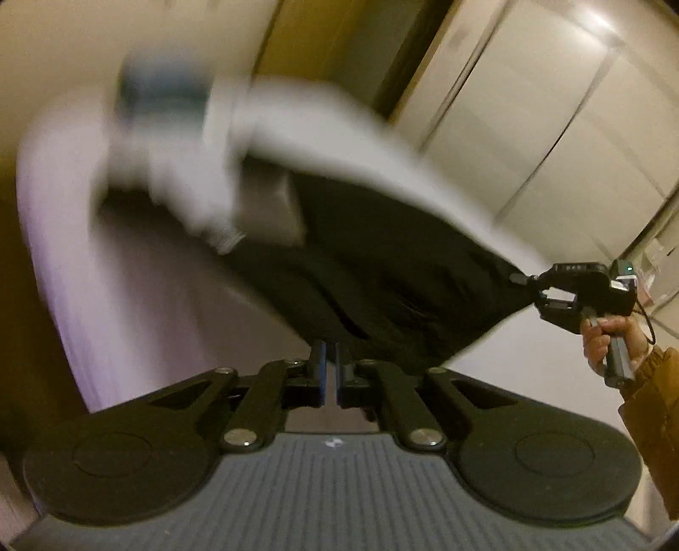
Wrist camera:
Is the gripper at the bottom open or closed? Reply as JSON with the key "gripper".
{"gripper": "closed"}
What's the depth to pixel column 399, row 428? Answer in centimeters. No need to be exact. Say it as you would aloud.
Seven centimetres.
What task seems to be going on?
Someone seems to be handling or folding a piece of dark clothing with grippers.
which is deeper pixel column 389, row 382 or pixel column 546, row 463
Pixel column 389, row 382.
Camera distance of pixel column 422, row 109? Answer in centimeters. No need to be exact. Say it as you would aloud.
Two hundred twelve centimetres.
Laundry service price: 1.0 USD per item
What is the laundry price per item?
The laundry price is 1.0 USD per item.
Which is further off, the white bed seen at column 126, row 263 or pixel column 160, row 153?
Pixel column 160, row 153.
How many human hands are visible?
Just one hand
